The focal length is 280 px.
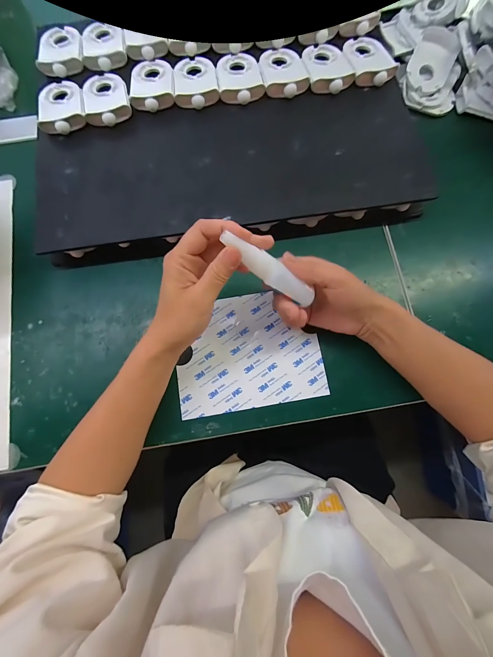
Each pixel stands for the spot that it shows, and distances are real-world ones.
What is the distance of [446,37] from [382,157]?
24.9 centimetres

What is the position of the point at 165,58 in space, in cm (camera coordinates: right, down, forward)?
(-11.4, -38.1, 39.6)

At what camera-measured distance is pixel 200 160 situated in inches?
14.09

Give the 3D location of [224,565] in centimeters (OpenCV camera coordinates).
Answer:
(-1.7, 17.6, 20.8)

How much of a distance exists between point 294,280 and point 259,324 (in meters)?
0.099

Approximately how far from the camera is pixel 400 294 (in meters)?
0.357

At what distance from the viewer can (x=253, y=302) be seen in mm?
351

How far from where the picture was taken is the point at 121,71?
39.0 cm

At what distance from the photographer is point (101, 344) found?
344 mm

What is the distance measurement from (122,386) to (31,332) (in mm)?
180

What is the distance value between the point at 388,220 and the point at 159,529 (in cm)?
62.0

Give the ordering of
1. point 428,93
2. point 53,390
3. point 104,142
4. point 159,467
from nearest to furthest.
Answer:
point 53,390 < point 104,142 < point 428,93 < point 159,467

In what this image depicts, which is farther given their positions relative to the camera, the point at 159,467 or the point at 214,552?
the point at 159,467

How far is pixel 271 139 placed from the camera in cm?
36.4

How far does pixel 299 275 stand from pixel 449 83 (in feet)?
1.391

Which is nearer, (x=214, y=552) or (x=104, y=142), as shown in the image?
(x=214, y=552)

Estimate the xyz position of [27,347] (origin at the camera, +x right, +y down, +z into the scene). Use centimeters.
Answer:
(-27.0, 2.3, 34.5)

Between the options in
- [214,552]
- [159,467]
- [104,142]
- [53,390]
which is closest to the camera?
[214,552]

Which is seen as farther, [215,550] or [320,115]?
[320,115]

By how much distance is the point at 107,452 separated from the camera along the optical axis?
269 mm

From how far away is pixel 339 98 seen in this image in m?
0.378

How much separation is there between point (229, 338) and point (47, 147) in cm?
35.5

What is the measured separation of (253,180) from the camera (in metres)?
0.351
